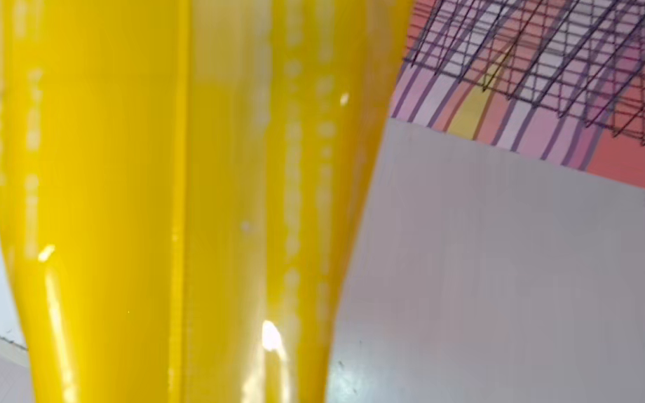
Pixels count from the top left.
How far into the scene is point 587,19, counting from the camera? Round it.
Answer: 0.47m
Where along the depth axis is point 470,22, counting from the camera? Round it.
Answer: 0.48m
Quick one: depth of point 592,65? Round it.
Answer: 0.48m
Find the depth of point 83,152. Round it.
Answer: 0.05m
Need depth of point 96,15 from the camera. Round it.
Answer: 0.05m
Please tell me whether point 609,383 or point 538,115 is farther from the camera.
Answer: point 538,115
